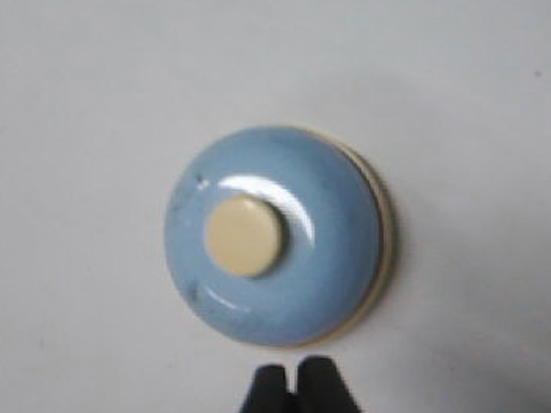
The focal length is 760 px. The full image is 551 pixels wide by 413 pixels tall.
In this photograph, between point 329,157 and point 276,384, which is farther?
point 329,157

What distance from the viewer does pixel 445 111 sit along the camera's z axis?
0.196 m

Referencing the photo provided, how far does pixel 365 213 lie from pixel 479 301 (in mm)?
40

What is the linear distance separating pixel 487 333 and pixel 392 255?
0.031 metres

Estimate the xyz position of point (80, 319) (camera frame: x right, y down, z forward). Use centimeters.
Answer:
(-5.4, 3.2, 21.6)

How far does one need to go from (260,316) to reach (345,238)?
0.026 m

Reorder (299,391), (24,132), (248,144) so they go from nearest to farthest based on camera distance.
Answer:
1. (299,391)
2. (248,144)
3. (24,132)

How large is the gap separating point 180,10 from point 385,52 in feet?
0.191

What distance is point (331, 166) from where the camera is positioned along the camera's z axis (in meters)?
0.179

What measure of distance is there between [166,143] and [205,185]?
4.3 centimetres

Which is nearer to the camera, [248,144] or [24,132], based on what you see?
[248,144]

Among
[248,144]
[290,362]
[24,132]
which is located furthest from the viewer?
[24,132]

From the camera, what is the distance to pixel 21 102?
22.3 centimetres

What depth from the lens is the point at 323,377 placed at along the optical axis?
0.107 m

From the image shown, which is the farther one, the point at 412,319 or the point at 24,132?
the point at 24,132

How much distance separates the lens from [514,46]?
0.634 ft

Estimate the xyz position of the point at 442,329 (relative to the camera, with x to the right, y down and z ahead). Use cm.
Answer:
(4.3, 3.1, 19.5)

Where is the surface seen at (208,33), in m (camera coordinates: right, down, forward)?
(-0.018, -0.047, 0.211)

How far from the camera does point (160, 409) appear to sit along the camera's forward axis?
0.210 meters

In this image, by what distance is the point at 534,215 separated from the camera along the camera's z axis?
0.625ft

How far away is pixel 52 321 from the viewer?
0.714ft

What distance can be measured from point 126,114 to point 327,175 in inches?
2.70

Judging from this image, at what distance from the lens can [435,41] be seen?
0.198 metres
